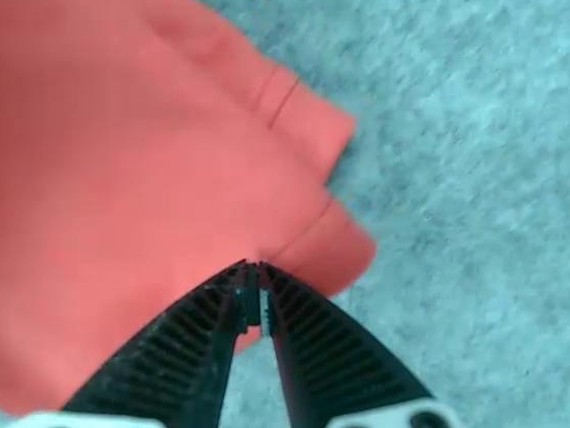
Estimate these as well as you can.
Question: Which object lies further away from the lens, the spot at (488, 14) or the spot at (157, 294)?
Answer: spot at (157, 294)

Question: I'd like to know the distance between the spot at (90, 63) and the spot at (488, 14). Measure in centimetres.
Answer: 11.2

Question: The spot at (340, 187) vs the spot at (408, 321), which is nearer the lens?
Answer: spot at (340, 187)

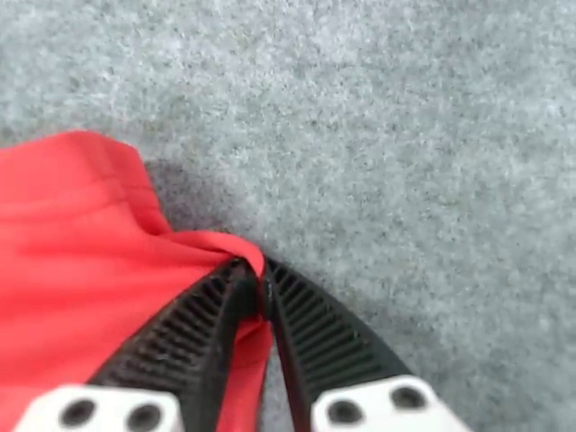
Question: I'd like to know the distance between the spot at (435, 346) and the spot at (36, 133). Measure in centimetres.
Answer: 14.2

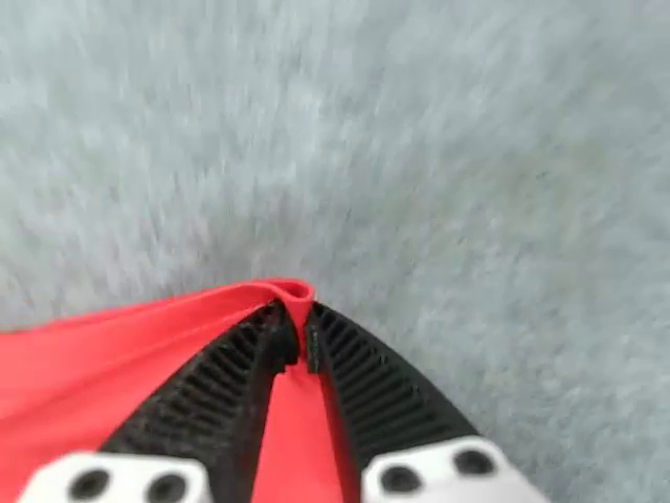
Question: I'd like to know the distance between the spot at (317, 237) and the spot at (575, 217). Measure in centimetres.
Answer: 13.9

